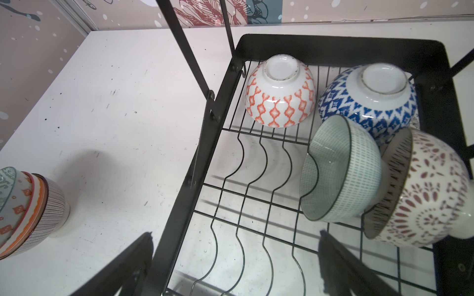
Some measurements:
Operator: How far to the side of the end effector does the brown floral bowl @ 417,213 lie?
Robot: 13.6cm right, roughly.
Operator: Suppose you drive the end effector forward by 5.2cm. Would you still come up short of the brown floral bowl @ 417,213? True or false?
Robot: false
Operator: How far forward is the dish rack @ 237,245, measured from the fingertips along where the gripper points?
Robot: Something like 8.6cm.
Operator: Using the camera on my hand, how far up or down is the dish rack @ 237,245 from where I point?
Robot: 12.9cm down relative to the gripper axis.
